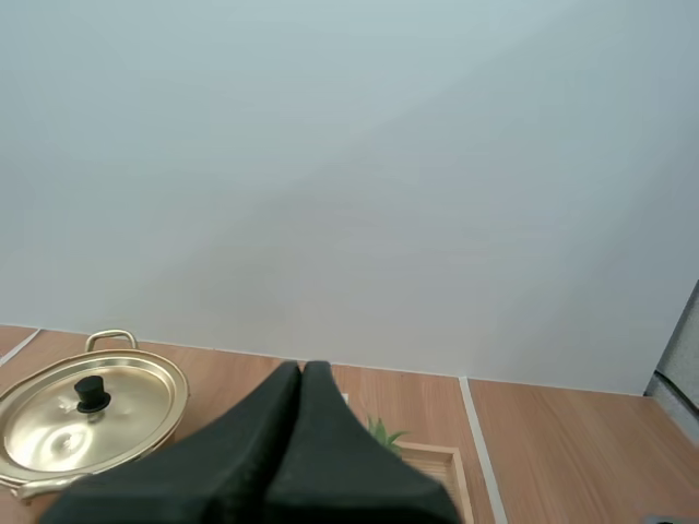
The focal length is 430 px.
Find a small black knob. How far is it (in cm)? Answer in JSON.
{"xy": [95, 399], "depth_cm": 38.2}
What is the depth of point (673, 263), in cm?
51.1
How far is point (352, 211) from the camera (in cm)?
50.6
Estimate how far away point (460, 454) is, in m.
0.44
